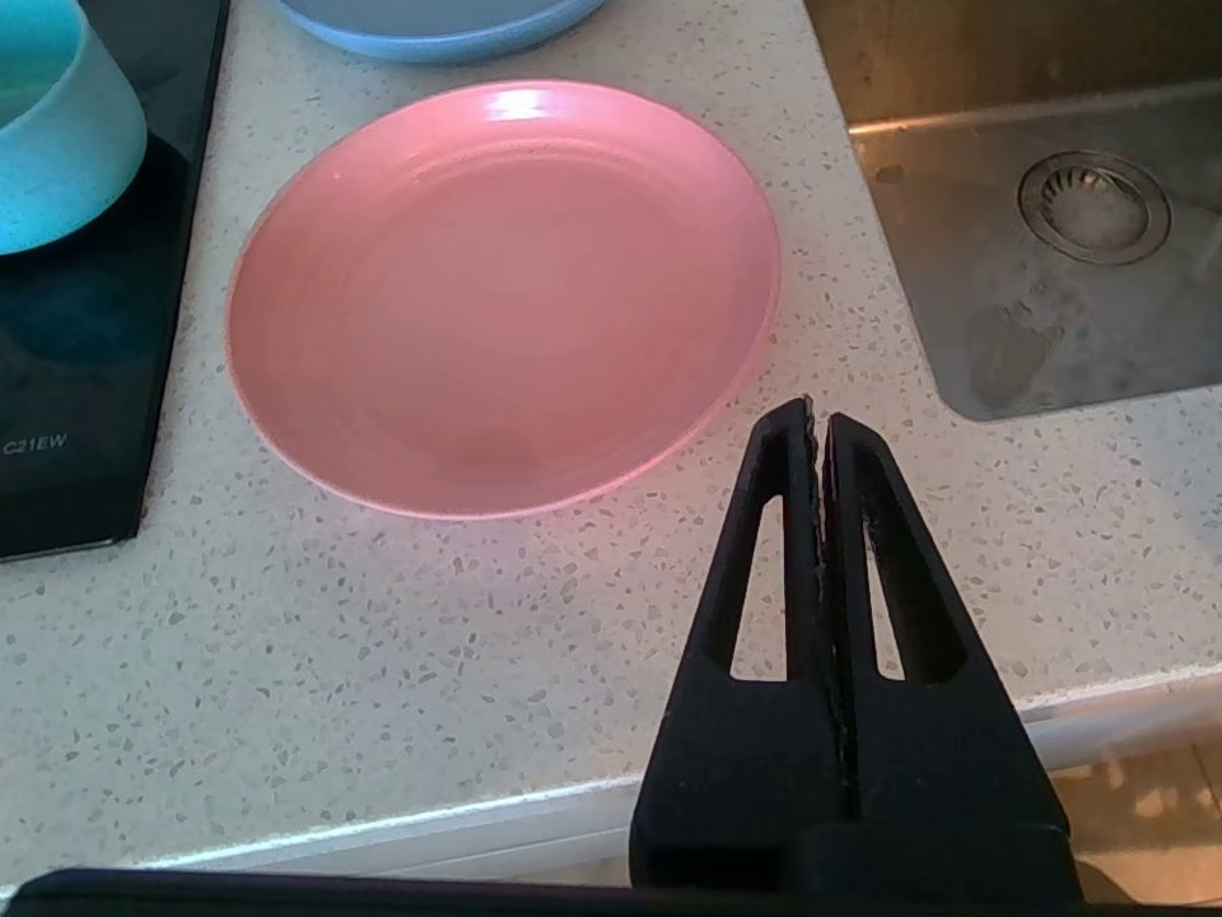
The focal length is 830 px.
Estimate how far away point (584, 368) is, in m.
0.324
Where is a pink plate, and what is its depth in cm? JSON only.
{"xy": [504, 292], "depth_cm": 34.4}
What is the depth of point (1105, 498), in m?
0.295
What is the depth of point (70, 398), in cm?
31.7
